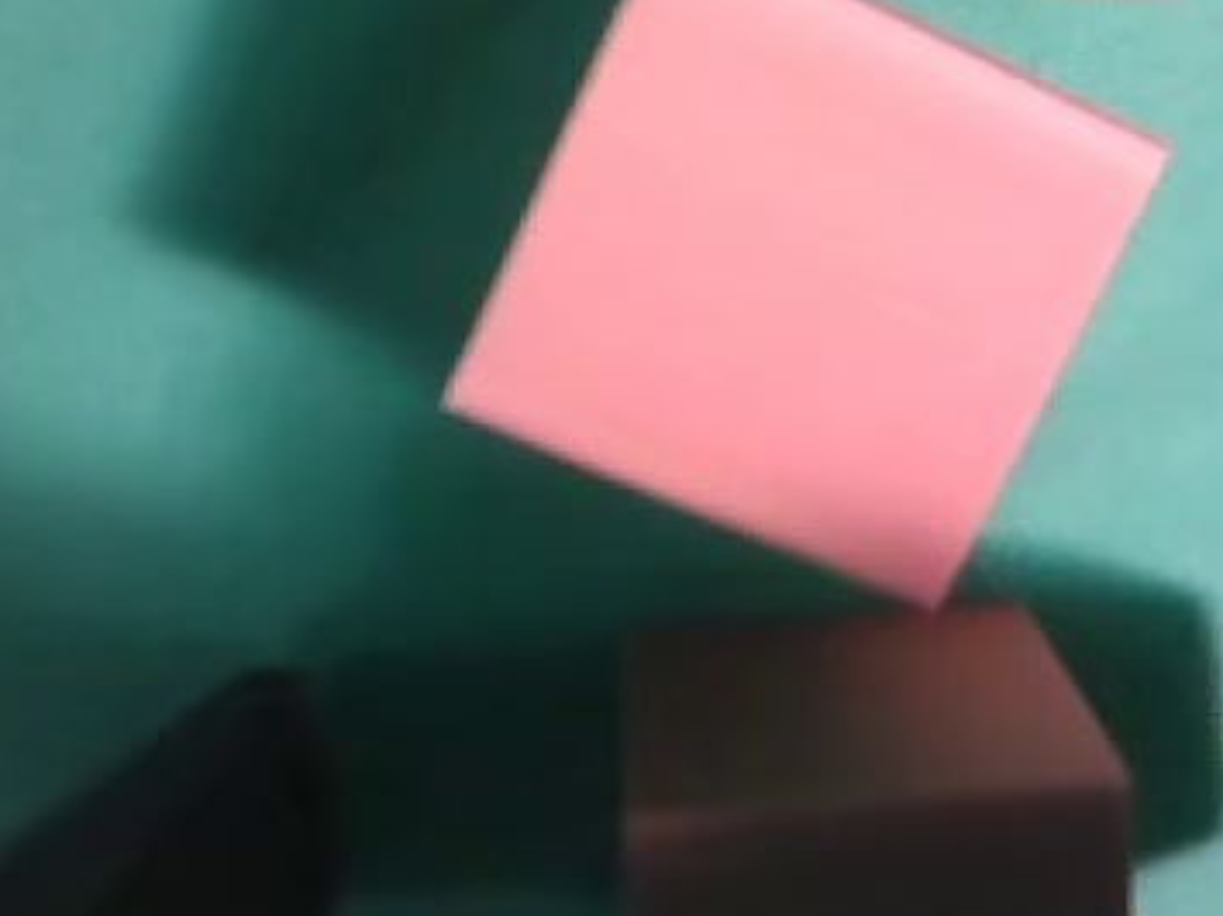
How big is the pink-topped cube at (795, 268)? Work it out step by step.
Real size ≈ 3.0 cm
Endpoints: (555, 154), (1050, 389)
Size in pixels = √((1050 − 555)² + (389 − 154)²) = 548 px
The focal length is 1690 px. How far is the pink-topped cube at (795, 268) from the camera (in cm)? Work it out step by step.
Distance from the camera = focal length × real size / size in pixels = 1690 × 3.0 / 548 = 9.3 cm
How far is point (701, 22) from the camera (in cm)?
8.8
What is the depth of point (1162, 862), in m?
0.134
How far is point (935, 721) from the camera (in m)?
0.107
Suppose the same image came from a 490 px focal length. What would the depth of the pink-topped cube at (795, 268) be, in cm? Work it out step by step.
Distance from the camera = focal length × real size / size in pixels = 490 × 3.0 / 548 = 2.7 cm
